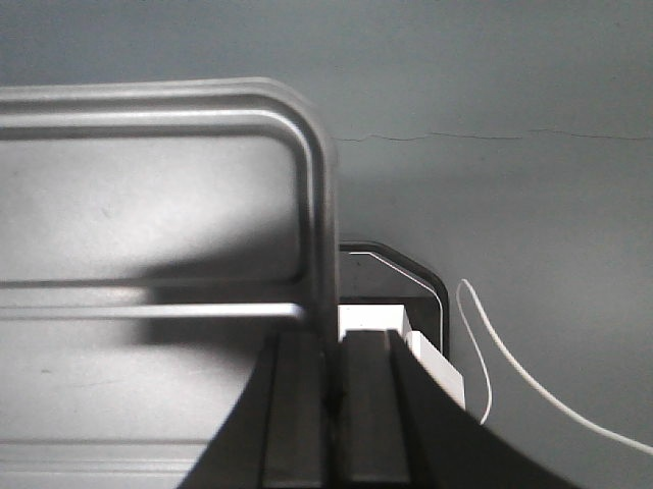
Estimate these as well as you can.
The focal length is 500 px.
Tell me the distance from the viewpoint to point (176, 471). Tell me briefly.
Answer: Approximately 15.4 cm.
Tell me the distance from the viewpoint to point (174, 328). Tell me briefly.
Answer: Approximately 13.9 cm.
Tell me the distance from the viewpoint to point (287, 140). Tell me briefly.
Answer: Approximately 12.6 cm.
Tell me the distance from the viewpoint to point (228, 258). Tell me briefly.
Answer: Approximately 13.3 cm.
Tell me the distance from the viewpoint to point (205, 191). Tell me briefly.
Answer: Approximately 13.1 cm.
